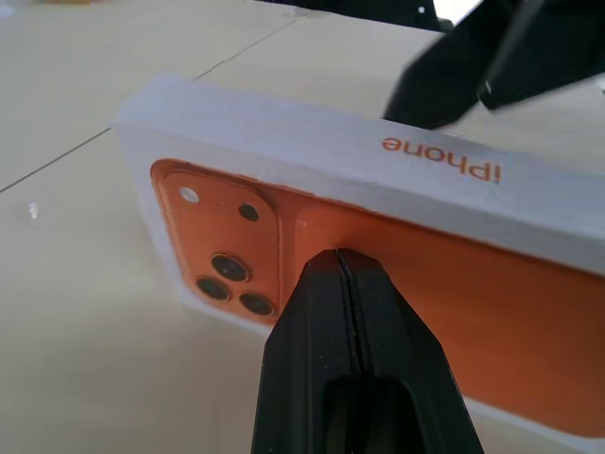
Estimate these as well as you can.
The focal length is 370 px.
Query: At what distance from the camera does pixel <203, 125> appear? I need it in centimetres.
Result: I'd estimate 10.1 centimetres.
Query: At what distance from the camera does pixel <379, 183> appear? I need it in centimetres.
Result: I'd estimate 8.6 centimetres.
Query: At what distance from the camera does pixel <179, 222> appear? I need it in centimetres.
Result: I'd estimate 12.1 centimetres.
